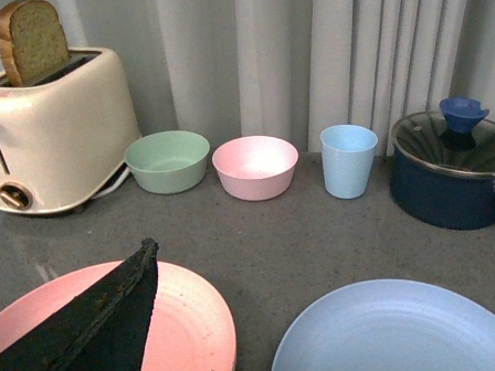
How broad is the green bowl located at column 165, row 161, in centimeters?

Just about 10.8 cm.

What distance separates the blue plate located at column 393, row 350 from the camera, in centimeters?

38.9 cm.

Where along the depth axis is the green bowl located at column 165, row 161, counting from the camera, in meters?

Close to 0.657 m.

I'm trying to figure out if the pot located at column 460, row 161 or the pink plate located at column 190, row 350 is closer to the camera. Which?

The pink plate is closer.

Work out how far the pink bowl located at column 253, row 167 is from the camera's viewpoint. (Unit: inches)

The depth is 25.4 in.

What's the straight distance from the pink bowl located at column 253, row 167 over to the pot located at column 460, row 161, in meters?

0.286 m

